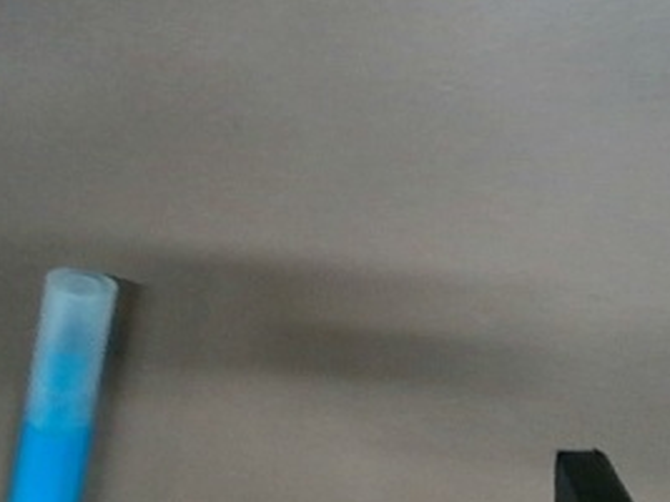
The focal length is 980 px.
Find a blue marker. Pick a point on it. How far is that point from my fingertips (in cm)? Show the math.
Where the fingertips would meet: at (270, 470), depth ~ 16.4 cm
Blue marker: at (74, 320), depth ~ 21.4 cm
Forward = object depth - fingertip depth = 21.4 - 16.4 = 5.0 cm
Right of the fingertips ~ -4.7 cm
Down from the fingertips ~ -1.5 cm
Total distance = sqrt(forward**2 + right**2 + down**2) = sqrt(5.0**2 + (-4.7)**2 + (-1.5)**2) = 7.0 cm
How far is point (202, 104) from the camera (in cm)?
21.0
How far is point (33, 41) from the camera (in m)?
0.21
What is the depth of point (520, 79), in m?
0.21
